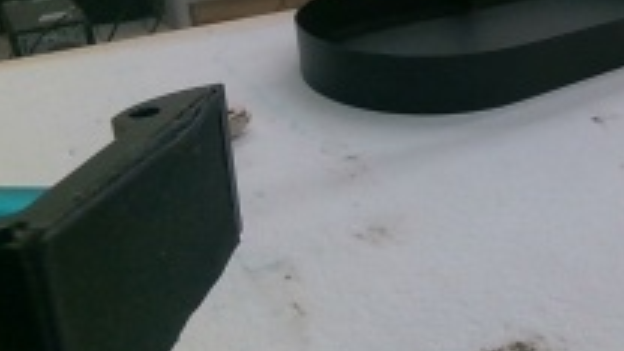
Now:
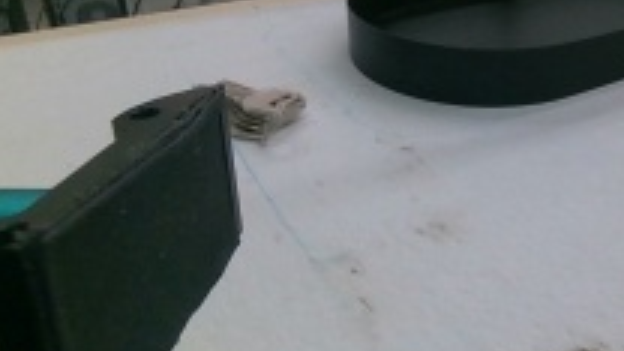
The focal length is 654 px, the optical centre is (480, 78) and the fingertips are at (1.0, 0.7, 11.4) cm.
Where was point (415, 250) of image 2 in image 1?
[353, 254]
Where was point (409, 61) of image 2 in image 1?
[359, 73]
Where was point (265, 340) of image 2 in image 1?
[191, 350]
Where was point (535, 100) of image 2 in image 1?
[485, 106]
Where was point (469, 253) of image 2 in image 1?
[408, 255]
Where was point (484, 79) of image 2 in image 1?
[433, 87]
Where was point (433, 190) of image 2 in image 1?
[375, 196]
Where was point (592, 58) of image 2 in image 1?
[543, 62]
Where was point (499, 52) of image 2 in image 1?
[448, 59]
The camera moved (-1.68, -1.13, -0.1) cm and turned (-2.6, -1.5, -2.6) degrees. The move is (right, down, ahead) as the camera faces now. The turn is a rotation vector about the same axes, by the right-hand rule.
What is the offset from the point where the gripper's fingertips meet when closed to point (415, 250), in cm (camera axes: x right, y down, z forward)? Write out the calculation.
Match in image 1: (353, 254)
Lens distortion: small
Corrected for the turn = (353, 254) rotated by (2.6, 1.5, 2.6) degrees = (365, 216)
Parallax in x = 365 − 415 = -50 px
Pixels from centre = 365 − 480 = -115 px
Depth = (focal length × move right − pixels from centre × move ahead) ÷ parallax = (654 × (-1.68) − (-115) × (-0.1)) ÷ (-50) = (-1098.72 − 11.5) ÷ (-50) = -1110.22 ÷ (-50) = 22.2 cm
Right of the camera = (x − centre x) × depth ÷ focal length = (415 − 480) × 22.2 ÷ 654 = -2.2 cm
Down from the camera = (y − centre y) × depth ÷ focal length = (250 − 78) × 22.2 ÷ 654 = 5.8 cm
From the fingertips = (right, down, depth) − fingertips = (-2.2, 5.8, 22.2) − (1.0, 0.7, 11.4) = (-3.2, 5.1, 10.8) cm
If I closed now, would that point be between the fingertips? no
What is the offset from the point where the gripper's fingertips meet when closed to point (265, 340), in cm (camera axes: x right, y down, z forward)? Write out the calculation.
Match in image 1: (191, 350)
Lens distortion: small
Corrected for the turn = (191, 350) rotated by (2.6, 1.5, 2.6) degrees = (205, 300)
Parallax in x = 205 − 265 = -60 px
Pixels from centre = 205 − 480 = -275 px
Depth = (focal length × move right − pixels from centre × move ahead) ÷ parallax = (654 × (-1.68) − (-275) × (-0.1)) ÷ (-60) = (-1098.72 − 27.5) ÷ (-60) = -1126.22 ÷ (-60) = 18.8 cm
Right of the camera = (x − centre x) × depth ÷ focal length = (265 − 480) × 18.8 ÷ 654 = -6.2 cm
Down from the camera = (y − centre y) × depth ÷ focal length = (340 − 78) × 18.8 ÷ 654 = 7.5 cm
From the fingertips = (right, down, depth) − fingertips = (-6.2, 7.5, 18.8) − (1.0, 0.7, 11.4) = (-7.2, 6.8, 7.4) cm
If I closed now, would that point be between the fingertips? no
